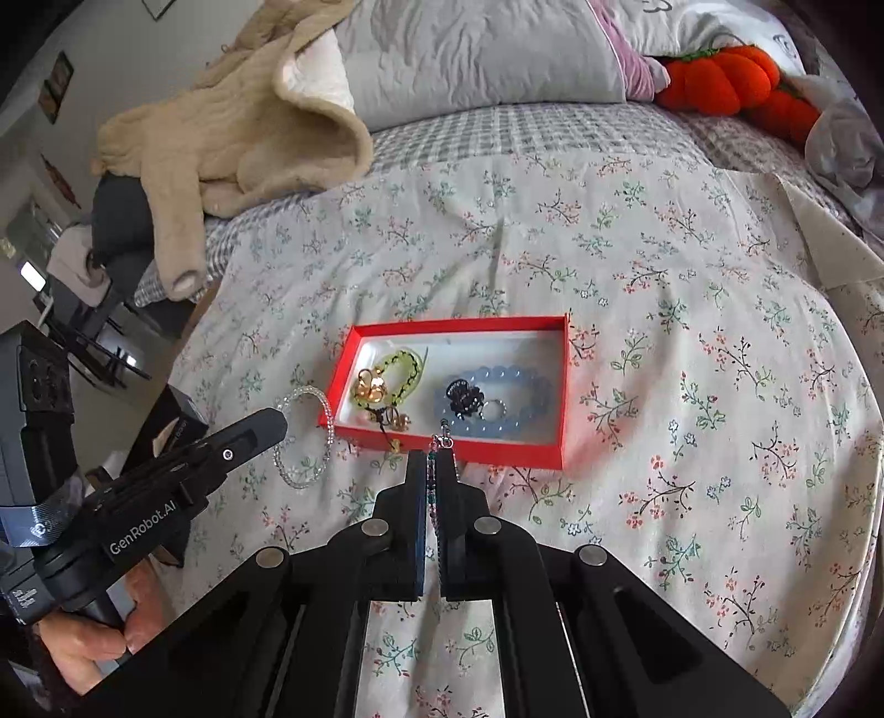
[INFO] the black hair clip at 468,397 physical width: 2.3 cm
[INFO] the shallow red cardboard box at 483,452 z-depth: 21.8 cm
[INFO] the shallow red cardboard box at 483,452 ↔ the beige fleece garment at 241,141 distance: 103.9 cm
